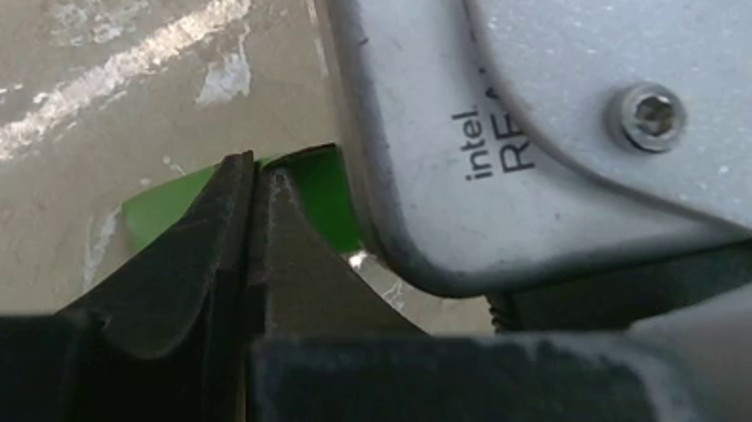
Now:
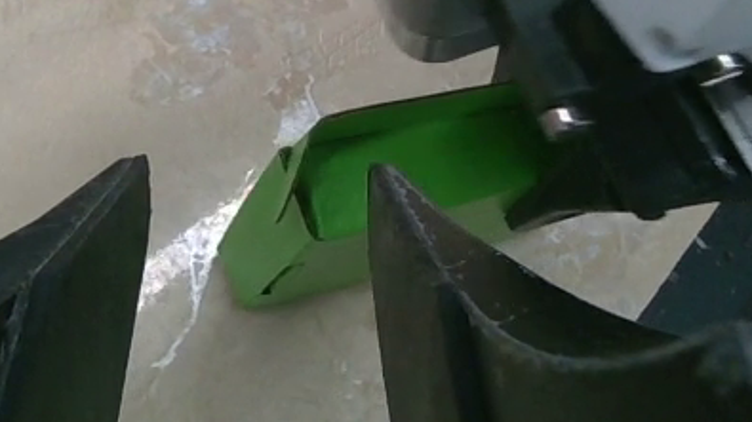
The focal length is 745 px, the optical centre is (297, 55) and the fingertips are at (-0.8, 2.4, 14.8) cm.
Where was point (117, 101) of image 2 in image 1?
[19, 36]
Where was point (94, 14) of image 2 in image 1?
out of view
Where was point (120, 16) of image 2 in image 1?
out of view
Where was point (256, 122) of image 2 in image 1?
[178, 75]
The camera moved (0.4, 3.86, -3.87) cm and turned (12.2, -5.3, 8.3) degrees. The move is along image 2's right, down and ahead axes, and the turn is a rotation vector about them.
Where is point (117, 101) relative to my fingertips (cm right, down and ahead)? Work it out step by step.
Same point in image 1: (19, 36)
Lens distortion: small
With the camera's turn undone = (19, 36) rotated by (-12.2, 5.3, -8.3) degrees = (101, 230)
Shift in y = 230 - 101 = 129 px
Pixels from centre = 230 - 55 = 175 px
Depth = (focal length * move down - pixels from centre * move ahead) / shift = (745 * 3.86 - 175 * (-3.87)) / 129 = (2875.7 - (-677.25)) / 129 = 3552.95 / 129 = 27.5 cm
Right of the camera = (x - centre x) * depth / focal length = (117 - 297) * 27.5 / 745 = -6.6 cm
Down from the camera = (y - centre y) * depth / focal length = (101 - 55) * 27.5 / 745 = 1.7 cm
From the fingertips = (right, down, depth) - fingertips = (-6.6, 1.7, 27.5) - (-0.8, 2.4, 14.8) = (-5.8, -0.7, 12.7) cm
Would closing now pinch that exact spot? no
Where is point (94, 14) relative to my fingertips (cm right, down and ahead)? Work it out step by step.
Same point in image 1: out of view, so can't triangulate
Depth by eye: about 29.5 cm
Right of the camera = (x - centre x) * depth / focal length = (94 - 297) * 29.5 / 745 = -8.0 cm
Down from the camera = (y - centre y) * depth / focal length = (14 - 55) * 29.5 / 745 = -1.6 cm
From the fingertips = (right, down, depth) - fingertips = (-8.0, -1.6, 29.5) - (-0.8, 2.4, 14.8) = (-7.2, -4.0, 14.7) cm
Would closing now pinch that exact spot? no
